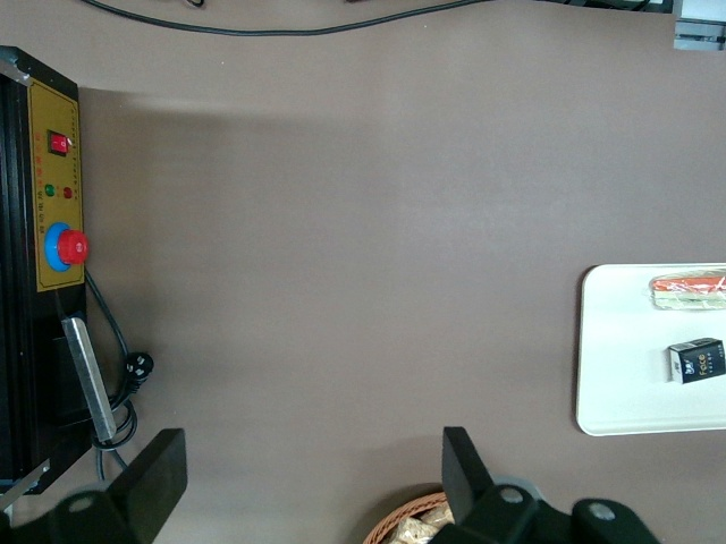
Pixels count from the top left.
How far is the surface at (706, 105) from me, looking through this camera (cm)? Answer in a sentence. Relative to the camera, the surface at (706, 105) sits at a depth of 63.1 centimetres.
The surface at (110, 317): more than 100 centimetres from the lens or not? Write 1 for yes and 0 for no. 0
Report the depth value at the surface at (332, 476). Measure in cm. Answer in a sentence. From the lens, the surface at (332, 476) is about 63.4 centimetres away.
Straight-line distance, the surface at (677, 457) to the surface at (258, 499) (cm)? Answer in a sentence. The surface at (677, 457) and the surface at (258, 499) sit about 64.9 centimetres from each other.
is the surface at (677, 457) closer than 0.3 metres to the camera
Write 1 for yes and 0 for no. 0
